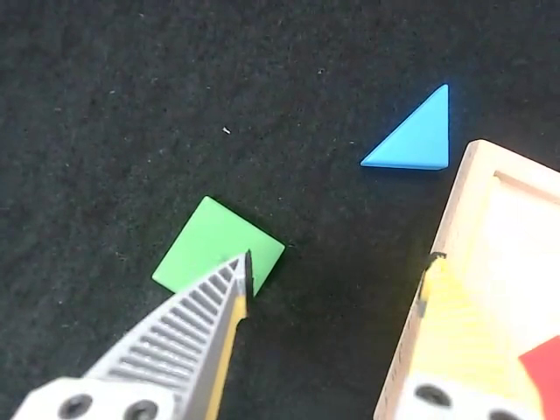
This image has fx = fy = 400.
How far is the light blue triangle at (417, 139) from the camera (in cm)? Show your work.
Real size: about 2.5 cm
Opposite edges: (402, 123), (445, 168)
Apparent size = sqrt((445 - 402)^2 + (168 - 123)^2) = 62 px
Depth = focal length * real size / apparent size = 400 * 2.5 / 62 = 16.1 cm
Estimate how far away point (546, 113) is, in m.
0.17
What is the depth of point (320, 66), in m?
0.17
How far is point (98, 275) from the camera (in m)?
0.15
